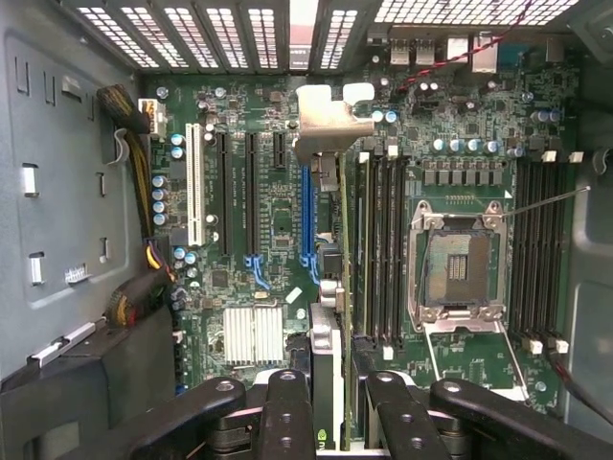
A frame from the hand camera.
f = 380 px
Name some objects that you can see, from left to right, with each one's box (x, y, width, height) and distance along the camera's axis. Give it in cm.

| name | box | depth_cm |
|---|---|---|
| black cable bundle | [97, 84, 56, 154] | 20.5 |
| black cable bundle | [105, 269, 67, 59] | 21.6 |
| green motherboard | [147, 58, 432, 330] | 28.1 |
| white PCI slot | [186, 124, 18, 121] | 26.2 |
| black memory slot | [216, 132, 17, 124] | 27.2 |
| black memory slot | [245, 133, 15, 123] | 27.2 |
| black memory slot | [273, 132, 13, 37] | 27.0 |
| blue PCIe slot | [300, 167, 19, 118] | 27.7 |
| black memory slot | [352, 160, 14, 174] | 28.5 |
| black memory slot | [366, 160, 14, 179] | 28.8 |
| black memory slot | [378, 159, 15, 182] | 28.4 |
| black memory slot | [392, 159, 13, 186] | 28.6 |
| black memory slot | [511, 161, 20, 178] | 29.3 |
| black memory slot | [519, 163, 15, 170] | 29.2 |
| black memory slot | [532, 164, 17, 168] | 28.8 |
| black memory slot | [536, 165, 23, 168] | 28.3 |
| black cable bundle | [547, 350, 66, 76] | 28.4 |
| black memory slot | [547, 164, 23, 167] | 28.6 |

